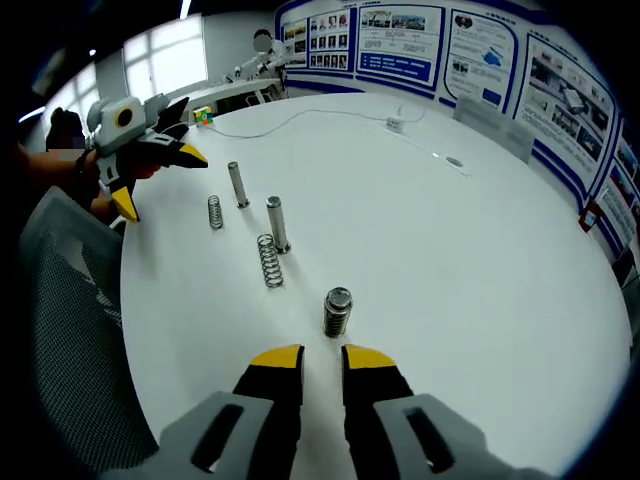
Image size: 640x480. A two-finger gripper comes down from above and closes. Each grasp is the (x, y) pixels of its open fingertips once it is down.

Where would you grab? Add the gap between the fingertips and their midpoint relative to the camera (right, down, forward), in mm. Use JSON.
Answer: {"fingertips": [[308, 313], [363, 323]], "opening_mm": 36, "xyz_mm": [8, 46, 129]}

